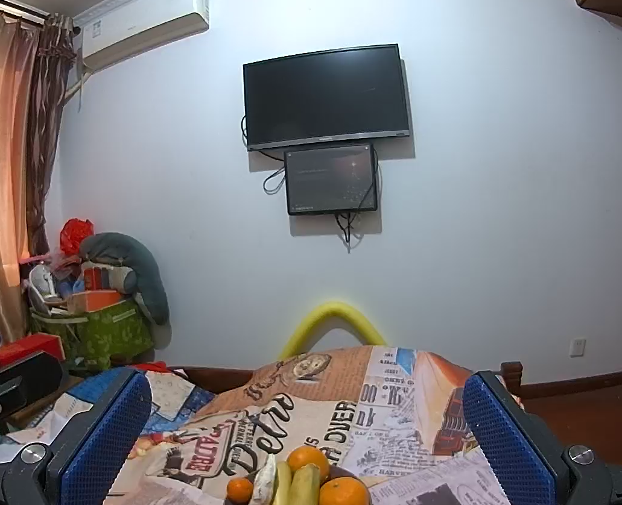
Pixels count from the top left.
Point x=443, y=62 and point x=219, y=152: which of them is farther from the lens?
Point x=219, y=152.
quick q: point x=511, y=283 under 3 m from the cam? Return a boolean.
True
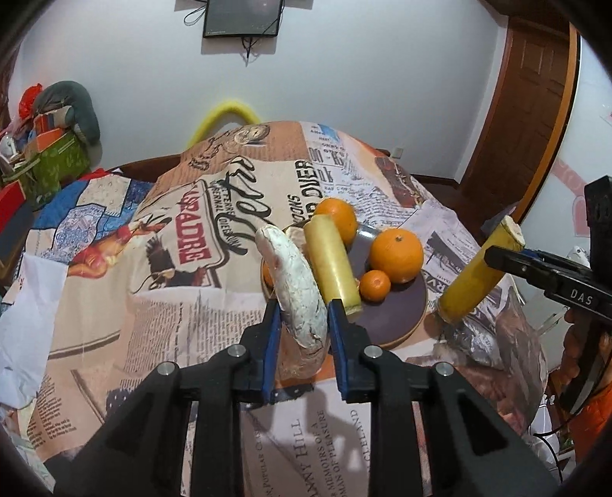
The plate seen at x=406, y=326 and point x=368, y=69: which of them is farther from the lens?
Point x=368, y=69.
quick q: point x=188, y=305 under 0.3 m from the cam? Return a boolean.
True
